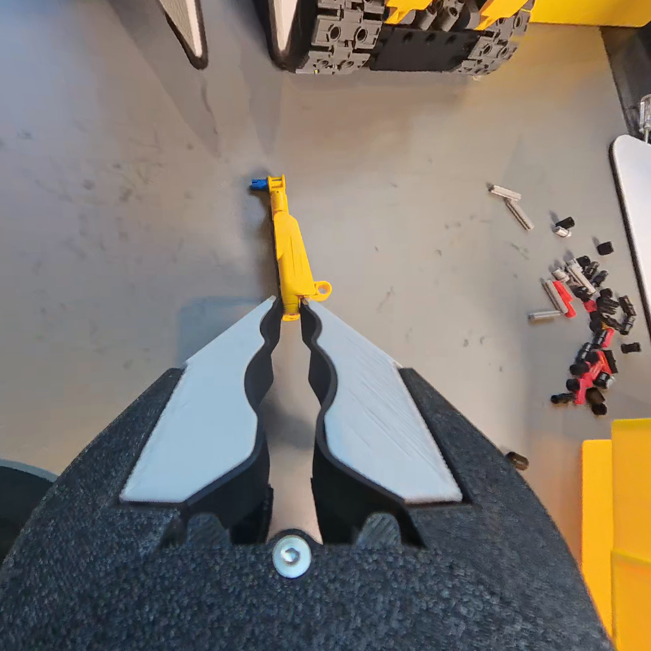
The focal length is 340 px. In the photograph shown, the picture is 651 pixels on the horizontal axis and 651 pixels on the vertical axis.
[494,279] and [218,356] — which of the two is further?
[494,279]

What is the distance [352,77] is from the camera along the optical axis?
21.4cm

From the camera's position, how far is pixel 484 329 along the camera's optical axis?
0.686 ft

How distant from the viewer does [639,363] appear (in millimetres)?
262

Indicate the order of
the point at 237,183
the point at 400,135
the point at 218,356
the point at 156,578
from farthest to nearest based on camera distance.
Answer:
the point at 400,135, the point at 237,183, the point at 218,356, the point at 156,578

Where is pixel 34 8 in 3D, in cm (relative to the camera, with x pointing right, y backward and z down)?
(-12.9, -14.3, -13.9)

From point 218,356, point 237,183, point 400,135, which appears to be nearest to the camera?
point 218,356

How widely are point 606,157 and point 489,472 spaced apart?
1.165 ft

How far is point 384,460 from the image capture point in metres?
0.071

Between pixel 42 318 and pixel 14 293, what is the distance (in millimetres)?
13

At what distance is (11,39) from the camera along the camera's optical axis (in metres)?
0.136

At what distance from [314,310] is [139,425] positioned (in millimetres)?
68

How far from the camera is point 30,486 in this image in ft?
0.327

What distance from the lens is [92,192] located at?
13.6cm

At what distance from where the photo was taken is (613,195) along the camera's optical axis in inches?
11.92

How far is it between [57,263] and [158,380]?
0.264ft

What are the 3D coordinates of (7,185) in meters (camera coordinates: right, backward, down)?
(-0.124, -0.123, -0.054)

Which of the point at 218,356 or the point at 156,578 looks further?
the point at 218,356

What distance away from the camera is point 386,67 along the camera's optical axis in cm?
20.6

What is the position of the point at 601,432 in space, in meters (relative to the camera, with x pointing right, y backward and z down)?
(0.169, -0.228, 0.067)

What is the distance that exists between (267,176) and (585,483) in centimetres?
24.3

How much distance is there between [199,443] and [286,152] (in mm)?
160
